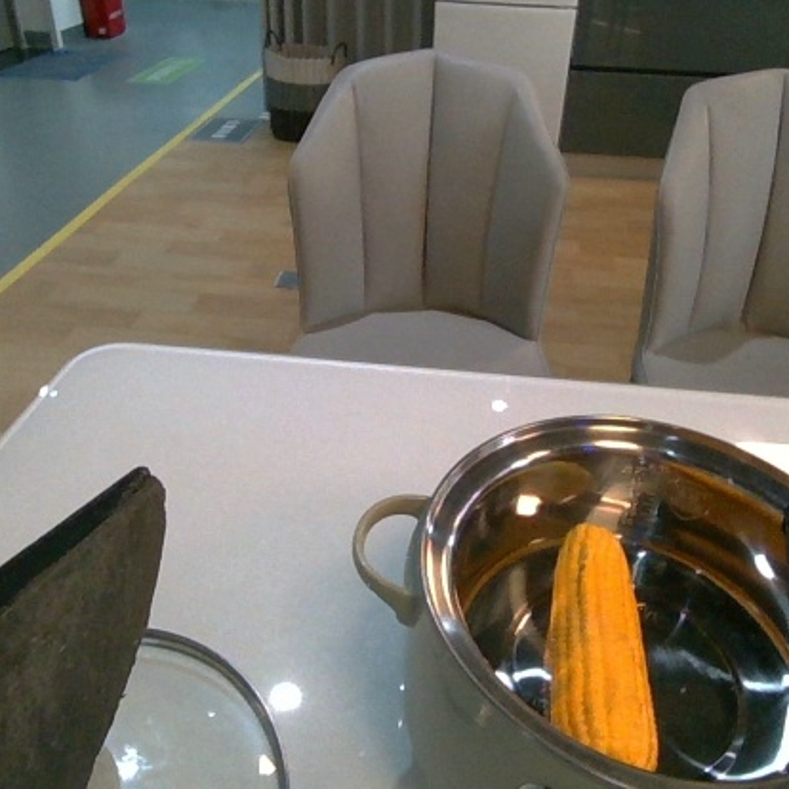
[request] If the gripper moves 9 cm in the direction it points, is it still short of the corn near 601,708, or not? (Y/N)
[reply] Y
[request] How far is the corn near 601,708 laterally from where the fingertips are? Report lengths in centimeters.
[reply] 8.4 cm right
